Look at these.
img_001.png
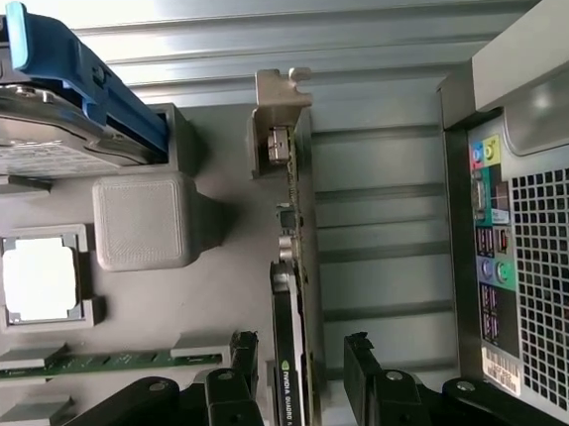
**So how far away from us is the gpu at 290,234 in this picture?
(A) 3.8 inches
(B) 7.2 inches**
(B) 7.2 inches

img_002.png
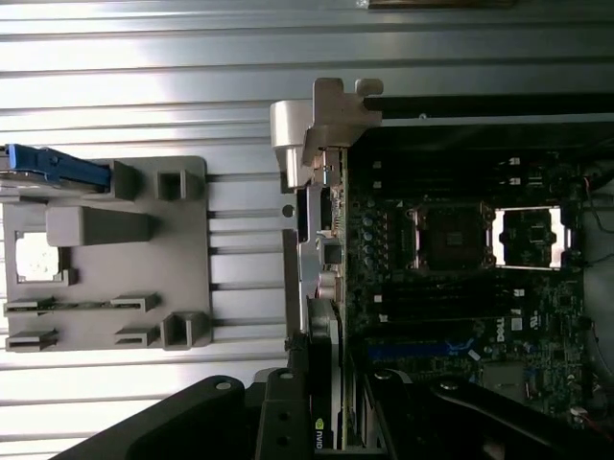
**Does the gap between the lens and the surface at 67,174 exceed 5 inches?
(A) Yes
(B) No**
(A) Yes

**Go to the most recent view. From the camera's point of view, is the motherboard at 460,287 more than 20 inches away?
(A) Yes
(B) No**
(B) No

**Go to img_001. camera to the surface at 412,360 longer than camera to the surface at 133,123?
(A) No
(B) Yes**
(B) Yes

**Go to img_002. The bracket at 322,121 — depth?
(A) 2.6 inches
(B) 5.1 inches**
(B) 5.1 inches

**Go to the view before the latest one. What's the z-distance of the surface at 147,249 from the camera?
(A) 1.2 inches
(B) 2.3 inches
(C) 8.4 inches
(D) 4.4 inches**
(D) 4.4 inches

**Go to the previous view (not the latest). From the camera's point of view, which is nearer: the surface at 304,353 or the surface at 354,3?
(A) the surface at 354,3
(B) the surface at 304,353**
(B) the surface at 304,353

